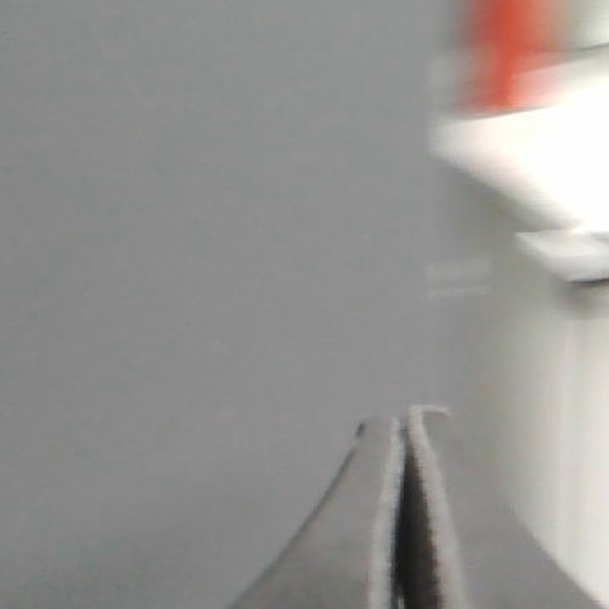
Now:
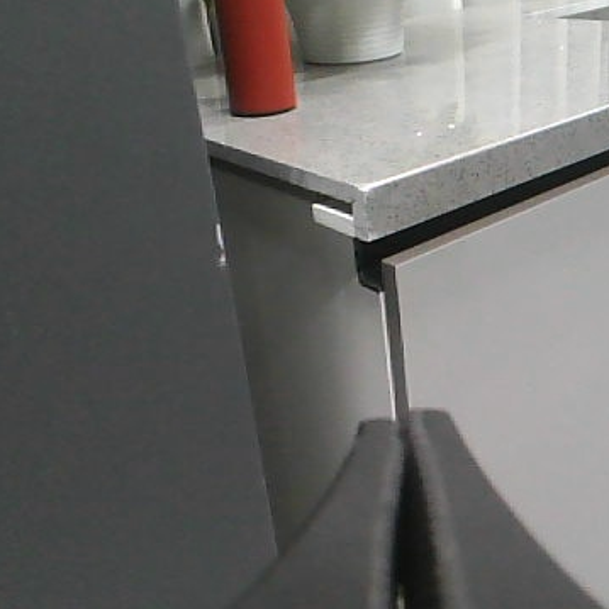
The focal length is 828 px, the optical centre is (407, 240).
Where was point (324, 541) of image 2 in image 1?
on the gripper
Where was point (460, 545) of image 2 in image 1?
on the gripper
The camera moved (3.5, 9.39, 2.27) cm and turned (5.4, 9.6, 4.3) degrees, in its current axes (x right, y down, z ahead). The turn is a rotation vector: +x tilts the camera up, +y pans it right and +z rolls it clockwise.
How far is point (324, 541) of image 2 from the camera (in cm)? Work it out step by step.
Same point in image 1: it moves with the camera, so can't triangulate
Depth by eye ≈ 8.1 cm
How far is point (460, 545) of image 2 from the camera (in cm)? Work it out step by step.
Same point in image 1: it moves with the camera, so can't triangulate
Depth by eye ≈ 8.0 cm
